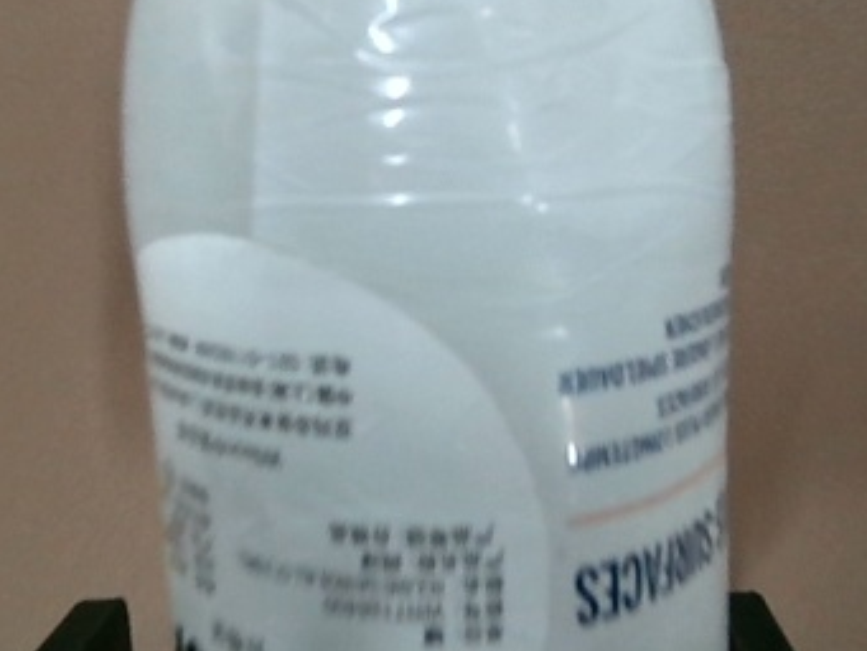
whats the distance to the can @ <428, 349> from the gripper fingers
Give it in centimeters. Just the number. 8.4
